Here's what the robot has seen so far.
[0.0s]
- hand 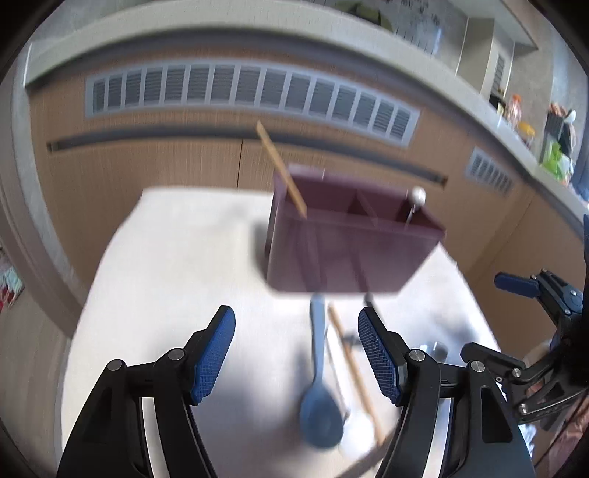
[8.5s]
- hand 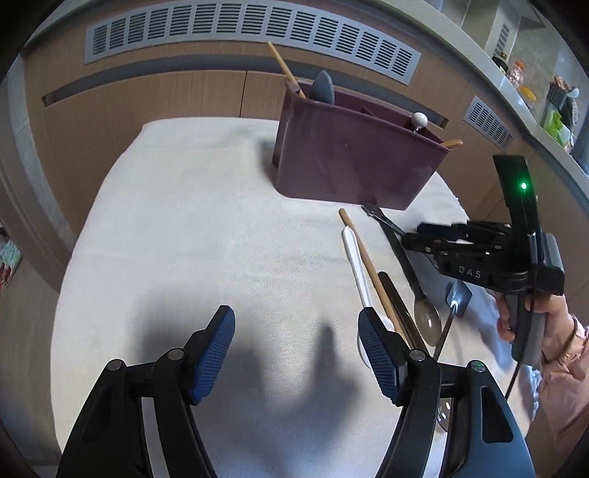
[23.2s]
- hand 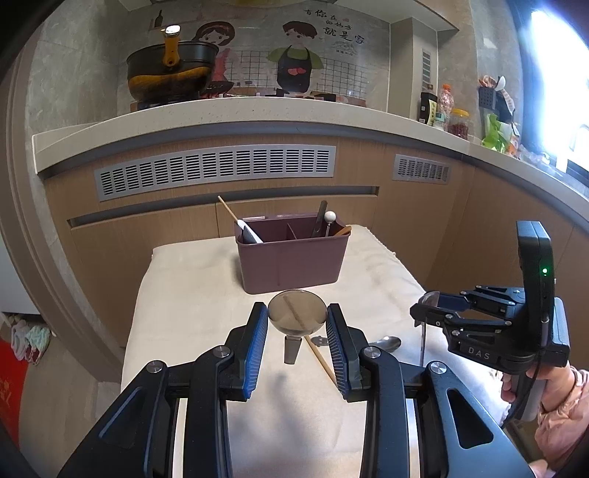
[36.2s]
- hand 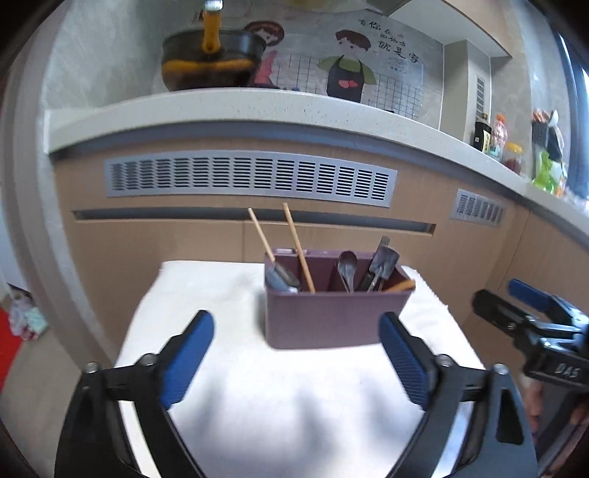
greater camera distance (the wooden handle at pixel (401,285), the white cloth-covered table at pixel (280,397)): the wooden handle
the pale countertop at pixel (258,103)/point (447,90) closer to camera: the pale countertop at pixel (258,103)
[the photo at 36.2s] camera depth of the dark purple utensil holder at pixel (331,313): 9.8in
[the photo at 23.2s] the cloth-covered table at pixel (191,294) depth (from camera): 14.5in
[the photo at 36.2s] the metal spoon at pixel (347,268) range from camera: 11.6in
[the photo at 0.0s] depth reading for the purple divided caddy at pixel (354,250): 7.8in
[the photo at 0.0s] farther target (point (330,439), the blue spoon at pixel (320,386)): the blue spoon at pixel (320,386)
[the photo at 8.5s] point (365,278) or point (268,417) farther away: point (365,278)
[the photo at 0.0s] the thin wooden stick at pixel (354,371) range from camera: 7.3in
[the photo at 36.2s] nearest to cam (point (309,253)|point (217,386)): point (217,386)
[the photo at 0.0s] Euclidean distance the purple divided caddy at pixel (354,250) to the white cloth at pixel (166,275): 7.7in
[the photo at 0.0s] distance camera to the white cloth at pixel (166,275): 8.5in
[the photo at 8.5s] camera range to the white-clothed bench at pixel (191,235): 6.9in
